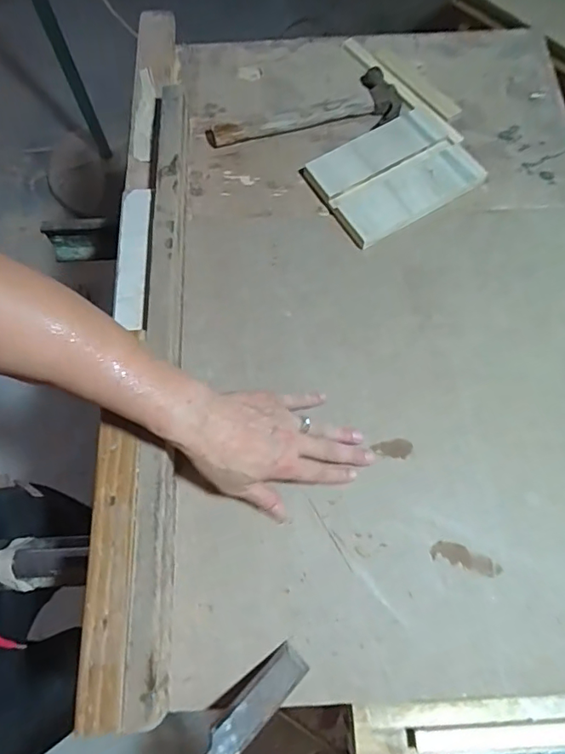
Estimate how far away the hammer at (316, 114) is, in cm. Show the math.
Edges: (215, 149), (391, 84)
Actual size across the line of sight ≈ 26.0 cm
Apparent size = √((391 - 215)² + (149 - 84)²) = 188 px
Focal length ≈ 490 px
Depth = focal length × actual size / apparent size = 490 × 26.0 / 188 = 67.8 cm
